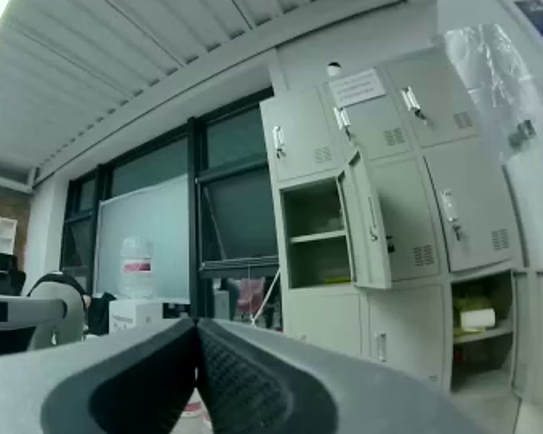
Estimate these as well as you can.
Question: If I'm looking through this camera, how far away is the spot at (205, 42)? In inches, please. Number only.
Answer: 69.0

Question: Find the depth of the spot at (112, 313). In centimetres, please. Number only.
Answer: 144.8

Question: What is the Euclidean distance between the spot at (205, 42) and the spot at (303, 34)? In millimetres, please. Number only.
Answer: 832

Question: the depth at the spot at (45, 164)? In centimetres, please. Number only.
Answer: 283.5

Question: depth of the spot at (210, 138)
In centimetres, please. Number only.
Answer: 237.1

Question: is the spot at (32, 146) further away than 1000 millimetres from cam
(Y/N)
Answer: Y

